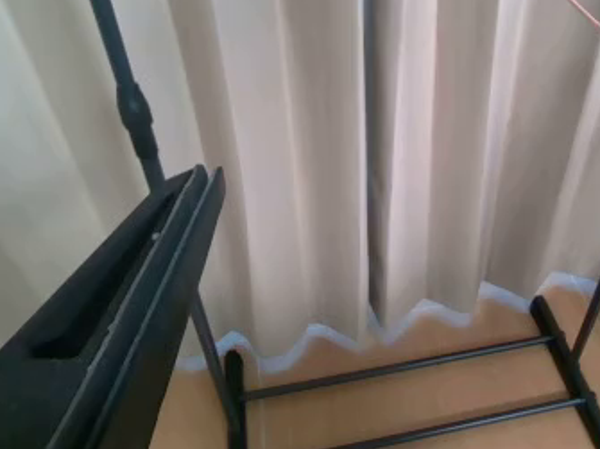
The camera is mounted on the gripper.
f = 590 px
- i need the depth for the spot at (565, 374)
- About 128.1 centimeters
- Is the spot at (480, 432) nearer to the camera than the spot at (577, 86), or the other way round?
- The spot at (577, 86)
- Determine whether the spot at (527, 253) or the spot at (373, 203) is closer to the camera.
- The spot at (373, 203)
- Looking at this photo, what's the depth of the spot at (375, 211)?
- About 112.7 centimeters
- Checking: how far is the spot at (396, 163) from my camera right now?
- About 103.8 centimeters
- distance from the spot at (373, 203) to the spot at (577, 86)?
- About 43.1 centimeters
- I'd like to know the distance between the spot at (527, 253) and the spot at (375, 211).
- About 44.3 centimeters
